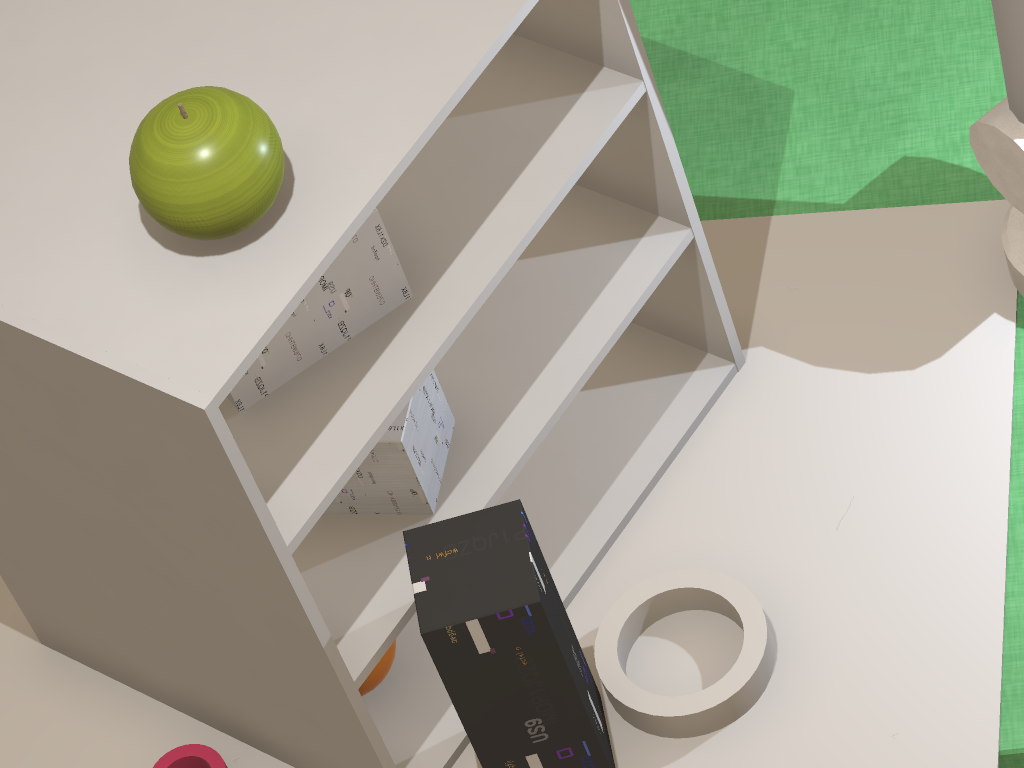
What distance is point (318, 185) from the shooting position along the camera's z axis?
7.091 ft

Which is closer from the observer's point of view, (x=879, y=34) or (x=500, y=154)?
(x=500, y=154)

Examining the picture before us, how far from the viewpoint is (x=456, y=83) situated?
218.2cm

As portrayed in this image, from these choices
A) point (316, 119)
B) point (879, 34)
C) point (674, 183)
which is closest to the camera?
point (316, 119)

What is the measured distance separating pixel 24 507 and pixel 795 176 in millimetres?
571

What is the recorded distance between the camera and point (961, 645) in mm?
2387

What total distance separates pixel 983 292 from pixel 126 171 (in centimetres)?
60.4

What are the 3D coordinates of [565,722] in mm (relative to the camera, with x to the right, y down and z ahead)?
(30, 191, 2316)

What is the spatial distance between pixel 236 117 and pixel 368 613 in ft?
1.137

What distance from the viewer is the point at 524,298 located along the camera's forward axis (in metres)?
2.436

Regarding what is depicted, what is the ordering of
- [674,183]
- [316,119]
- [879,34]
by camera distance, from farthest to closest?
1. [879,34]
2. [674,183]
3. [316,119]

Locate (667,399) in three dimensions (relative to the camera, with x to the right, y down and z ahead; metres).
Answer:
(0.096, 0.010, 2.537)

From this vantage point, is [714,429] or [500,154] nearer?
[500,154]

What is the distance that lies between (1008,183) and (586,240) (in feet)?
0.832

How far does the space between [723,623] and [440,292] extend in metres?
0.300

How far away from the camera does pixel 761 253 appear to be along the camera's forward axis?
8.529ft

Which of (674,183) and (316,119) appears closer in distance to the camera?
(316,119)

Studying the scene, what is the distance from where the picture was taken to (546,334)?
2415mm

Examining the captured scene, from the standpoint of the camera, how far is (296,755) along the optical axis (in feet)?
7.967

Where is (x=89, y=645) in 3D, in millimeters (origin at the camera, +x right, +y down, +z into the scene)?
(-256, 159, 2496)

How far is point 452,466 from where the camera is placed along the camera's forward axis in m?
2.373

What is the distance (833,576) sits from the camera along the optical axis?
2.438 meters

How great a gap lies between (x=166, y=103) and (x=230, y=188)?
0.060m
